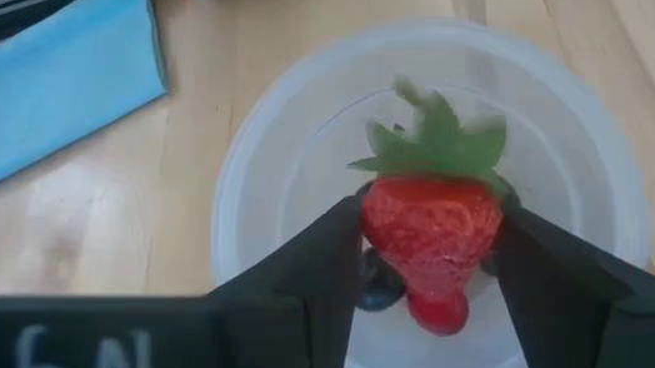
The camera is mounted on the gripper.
in-plane offset from the tool axis to the strawberry	Right: 2 millimetres, then up: 15 millimetres.
lateral correction for the teal cloth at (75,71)	Left.
the teal cloth forward separation from fingertips along the tool axis	204 millimetres.
the strawberry observed depth	96 millimetres.
Vertical direction from the gripper axis to the teal cloth in wrist view	Up.
